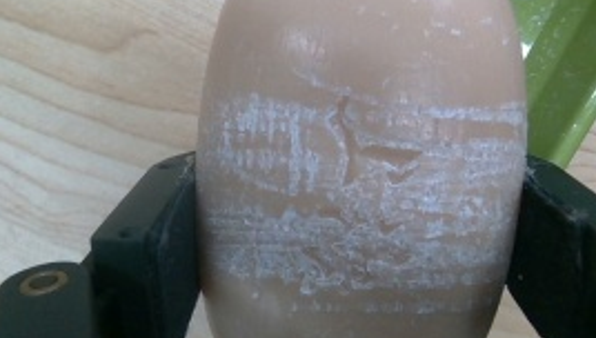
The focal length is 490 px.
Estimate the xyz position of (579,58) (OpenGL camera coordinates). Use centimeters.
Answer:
(8.3, 3.2, -13.7)

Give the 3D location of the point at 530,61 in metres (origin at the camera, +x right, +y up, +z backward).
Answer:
(0.073, 0.034, -0.149)

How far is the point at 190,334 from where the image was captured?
7.49 inches

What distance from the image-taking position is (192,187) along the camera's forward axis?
3.39 inches

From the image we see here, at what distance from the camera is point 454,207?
0.07 metres

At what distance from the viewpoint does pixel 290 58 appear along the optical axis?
0.225 ft

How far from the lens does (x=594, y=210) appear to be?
0.237 ft

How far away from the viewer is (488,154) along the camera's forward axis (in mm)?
72

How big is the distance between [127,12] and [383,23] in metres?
0.12

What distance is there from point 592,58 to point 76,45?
158 mm

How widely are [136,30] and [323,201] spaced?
0.11 meters

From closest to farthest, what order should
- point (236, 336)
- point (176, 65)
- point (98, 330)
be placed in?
1. point (98, 330)
2. point (236, 336)
3. point (176, 65)

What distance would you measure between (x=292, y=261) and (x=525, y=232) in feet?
0.14

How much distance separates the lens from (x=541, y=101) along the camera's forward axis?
147 mm

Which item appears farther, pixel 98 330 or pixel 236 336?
pixel 236 336

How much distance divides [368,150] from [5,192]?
0.503ft

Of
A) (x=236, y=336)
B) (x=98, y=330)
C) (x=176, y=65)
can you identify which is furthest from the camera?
(x=176, y=65)

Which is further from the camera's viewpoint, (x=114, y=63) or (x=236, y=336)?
(x=114, y=63)

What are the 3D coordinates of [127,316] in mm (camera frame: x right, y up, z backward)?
(-24, -21, -69)

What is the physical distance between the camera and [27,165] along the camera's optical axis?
17.0cm

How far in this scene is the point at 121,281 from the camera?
0.223 ft

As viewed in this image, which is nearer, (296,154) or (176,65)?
(296,154)
